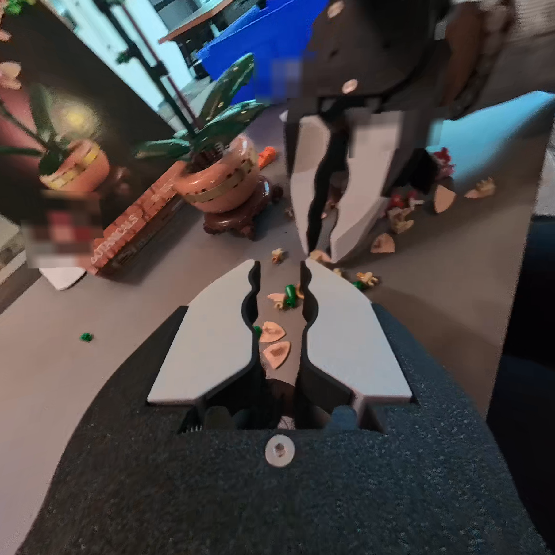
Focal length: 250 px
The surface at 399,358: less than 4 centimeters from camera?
no
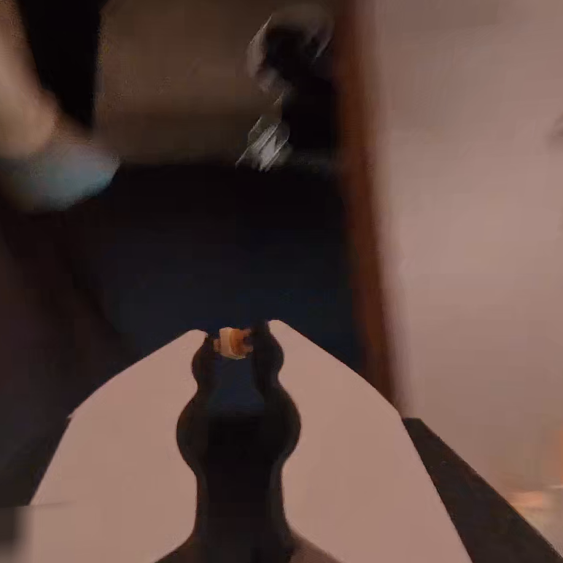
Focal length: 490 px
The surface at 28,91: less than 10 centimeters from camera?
no
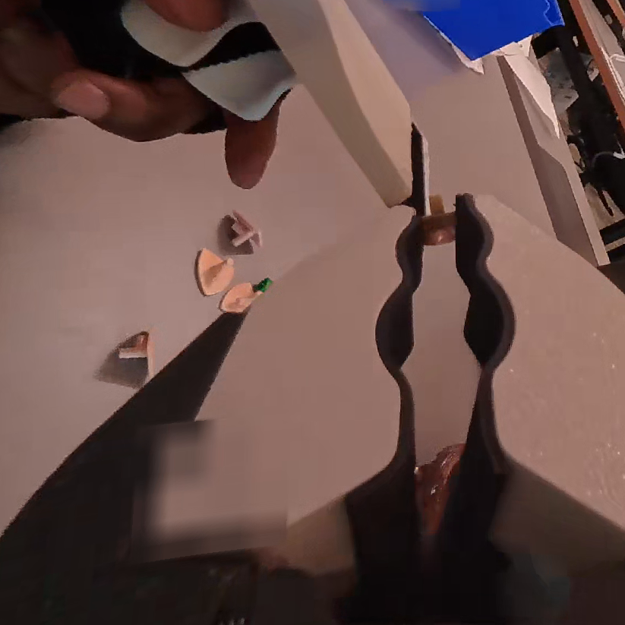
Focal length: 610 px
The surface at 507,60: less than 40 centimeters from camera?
no
